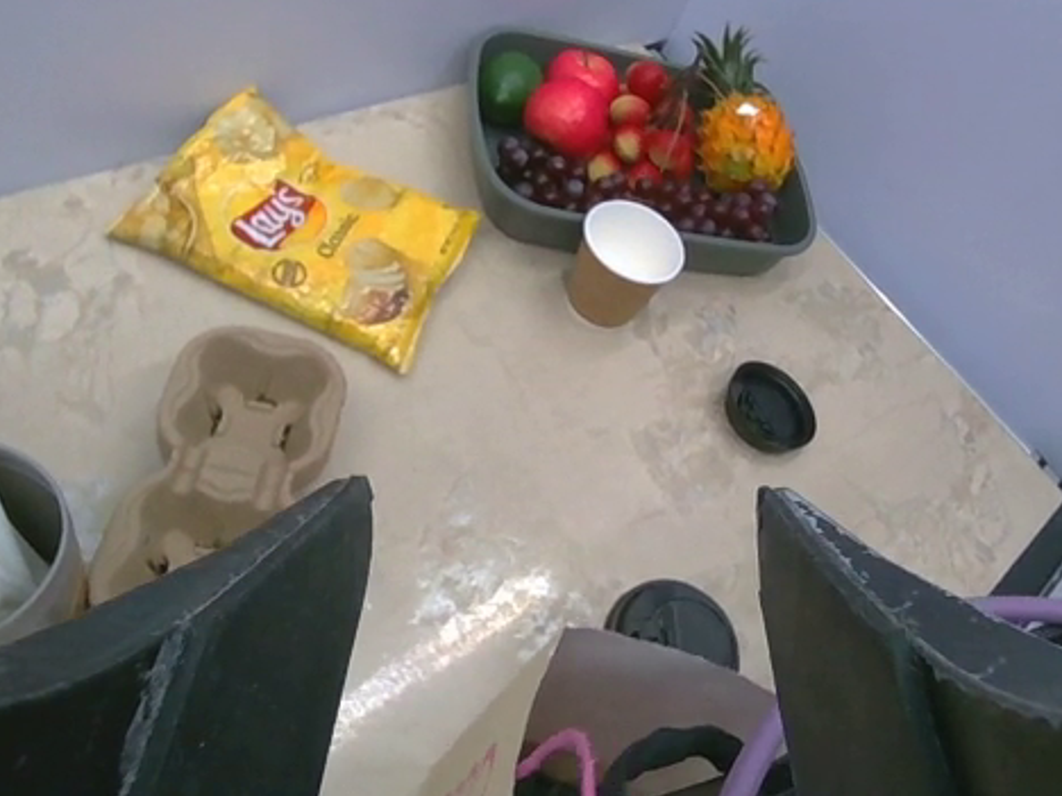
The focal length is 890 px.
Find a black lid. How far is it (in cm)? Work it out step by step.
Position in the image: (768, 409)
Edge pixels: (732, 374), (805, 446)
Size in the image = sqrt((805 - 732)^2 + (446 - 374)^2) = 103 px
Actual size: about 9.0 cm
Depth = focal length * actual size / size in the image = 890 * 9.0 / 103 = 77.8 cm
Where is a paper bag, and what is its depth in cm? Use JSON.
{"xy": [482, 783], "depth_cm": 37.0}
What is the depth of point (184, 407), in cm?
54.3
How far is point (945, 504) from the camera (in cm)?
83.0
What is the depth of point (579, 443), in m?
0.716
